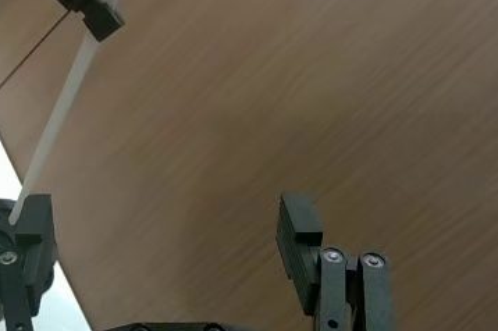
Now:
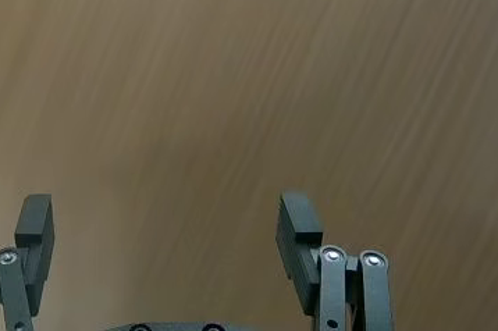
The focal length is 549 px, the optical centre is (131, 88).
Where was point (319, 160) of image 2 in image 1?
[421, 172]
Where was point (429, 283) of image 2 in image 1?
[489, 315]
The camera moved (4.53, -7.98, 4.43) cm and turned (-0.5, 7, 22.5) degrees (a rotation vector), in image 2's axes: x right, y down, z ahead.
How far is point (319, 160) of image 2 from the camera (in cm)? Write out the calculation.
Match in image 1: (421, 172)
Lens distortion: small
With the camera's turn undone = (421, 172) rotated by (0.5, -7, -22.5) degrees = (350, 64)
Disparity in y = 64 - 160 = -96 px
Pixels from centre = 64 - 88 = -24 px
Depth = (focal length * move down - pixels from centre * move ahead) / disparity = (549 * (-7.98) - (-24) * 4.43) / (-96) = (-4381.02 - (-106.32)) / (-96) = -4274.7 / (-96) = 44.5 cm
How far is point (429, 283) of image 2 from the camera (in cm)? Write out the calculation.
Match in image 1: (489, 315)
Lens distortion: small
With the camera's turn undone = (489, 315) rotated by (0.5, -7, -22.5) degrees = (453, 163)
Disparity in y = 163 - 283 = -120 px
Pixels from centre = 163 - 88 = 75 px
Depth = (focal length * move down - pixels from centre * move ahead) / disparity = (549 * (-7.98) - 75 * 4.43) / (-120) = (-4381.02 - 332.25) / (-120) = -4713.27 / (-120) = 39.3 cm
